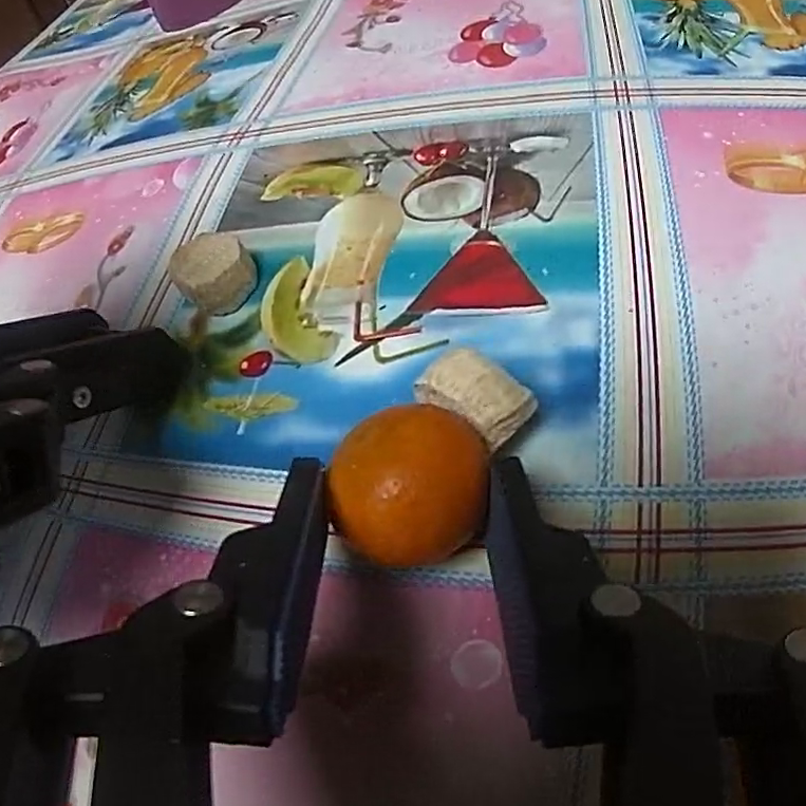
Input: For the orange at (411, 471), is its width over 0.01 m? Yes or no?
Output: Yes
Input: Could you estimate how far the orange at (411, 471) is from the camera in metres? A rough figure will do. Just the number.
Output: 0.11
